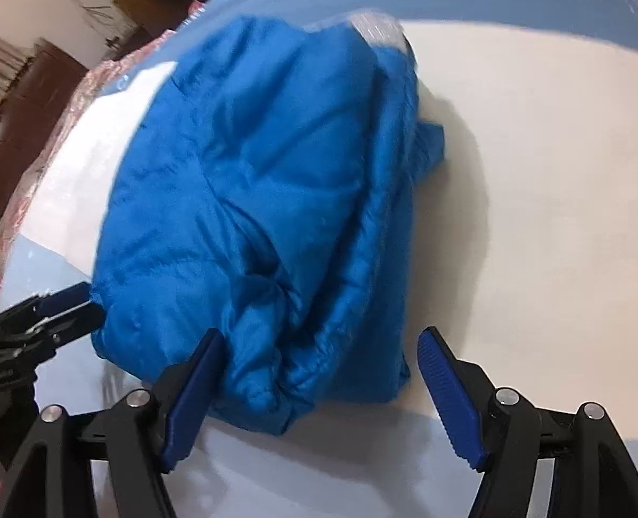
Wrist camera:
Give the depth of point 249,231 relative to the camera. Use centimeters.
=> 12.9 cm or so.
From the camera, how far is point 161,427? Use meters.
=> That's 0.067 m.
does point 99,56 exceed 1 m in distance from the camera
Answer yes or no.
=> yes
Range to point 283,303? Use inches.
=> Close to 4.8 in.
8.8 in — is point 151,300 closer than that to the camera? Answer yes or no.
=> yes
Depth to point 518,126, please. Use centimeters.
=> Approximately 19.0 cm.
